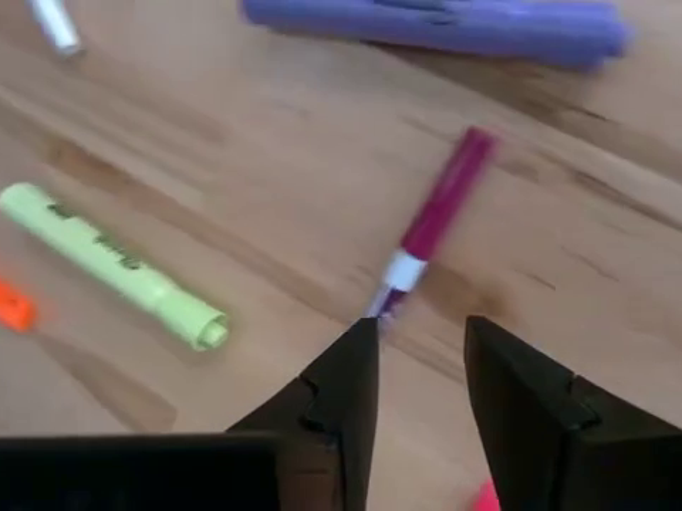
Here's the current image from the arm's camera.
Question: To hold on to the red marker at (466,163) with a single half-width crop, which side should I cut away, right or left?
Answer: Left.

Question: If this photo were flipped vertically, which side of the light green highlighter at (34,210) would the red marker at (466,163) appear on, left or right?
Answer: Right.

